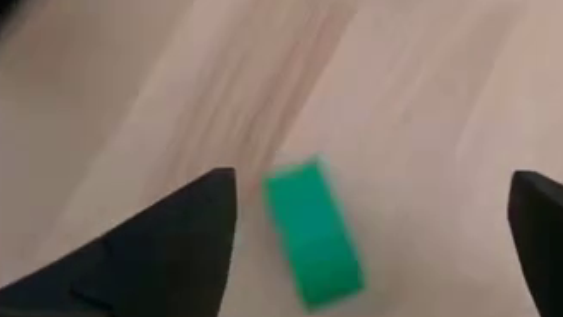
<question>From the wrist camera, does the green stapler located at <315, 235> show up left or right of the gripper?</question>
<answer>left</answer>
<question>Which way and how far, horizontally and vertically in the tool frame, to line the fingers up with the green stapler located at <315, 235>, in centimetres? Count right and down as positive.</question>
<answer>-1.4, 2.6</answer>
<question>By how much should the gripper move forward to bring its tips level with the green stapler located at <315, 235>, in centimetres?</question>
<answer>2.5</answer>
